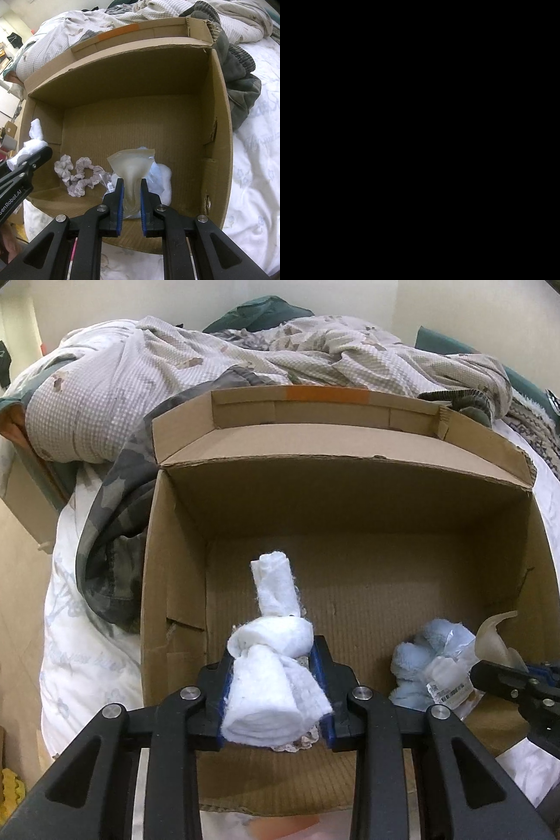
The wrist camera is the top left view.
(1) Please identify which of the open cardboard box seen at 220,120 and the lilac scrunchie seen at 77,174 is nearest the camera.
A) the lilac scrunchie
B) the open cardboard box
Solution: B
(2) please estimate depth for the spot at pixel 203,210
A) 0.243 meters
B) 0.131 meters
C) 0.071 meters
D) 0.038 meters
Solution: B
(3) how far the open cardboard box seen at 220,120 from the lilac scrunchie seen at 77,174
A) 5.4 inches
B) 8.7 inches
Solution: B
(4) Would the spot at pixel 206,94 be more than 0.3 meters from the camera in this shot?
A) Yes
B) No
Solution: B
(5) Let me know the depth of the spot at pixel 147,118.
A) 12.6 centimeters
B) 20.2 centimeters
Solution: B
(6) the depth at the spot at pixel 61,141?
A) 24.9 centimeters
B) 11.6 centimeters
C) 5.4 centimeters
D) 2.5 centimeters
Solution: A
